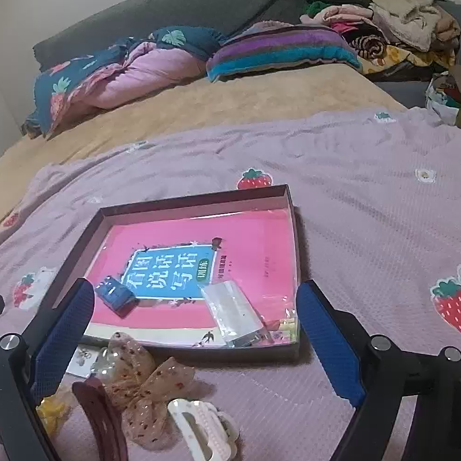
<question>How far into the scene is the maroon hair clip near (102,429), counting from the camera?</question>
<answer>Around 197 mm.</answer>
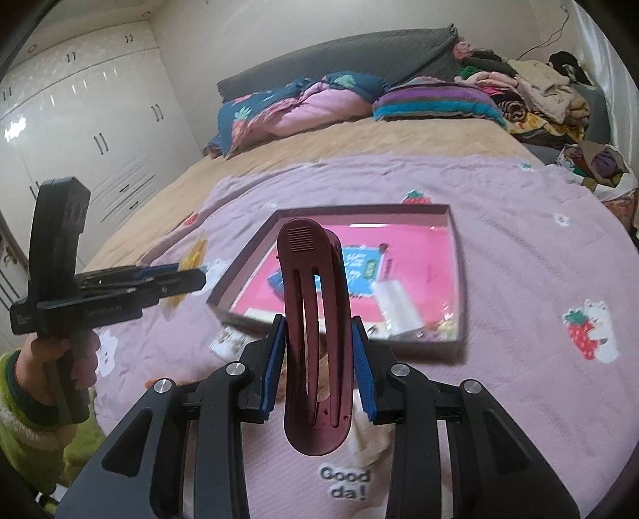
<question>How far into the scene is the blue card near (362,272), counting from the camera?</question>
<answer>Around 320 mm.</answer>
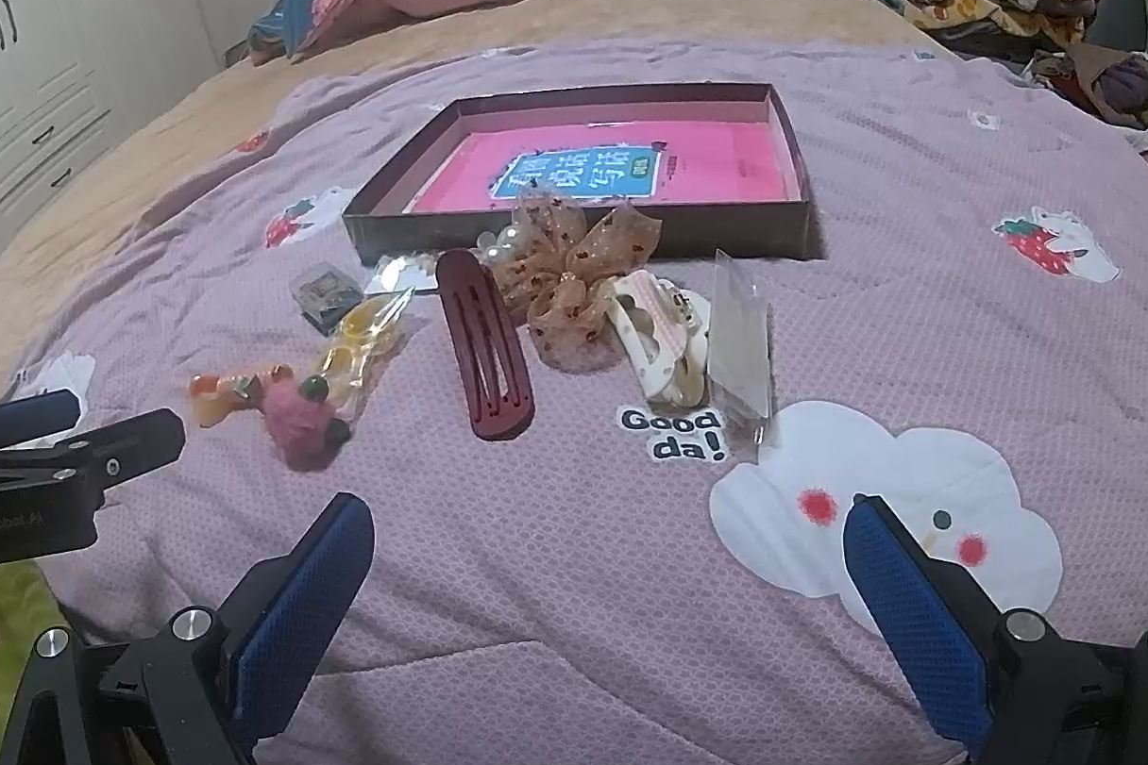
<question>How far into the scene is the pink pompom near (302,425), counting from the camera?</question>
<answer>Around 242 mm.</answer>
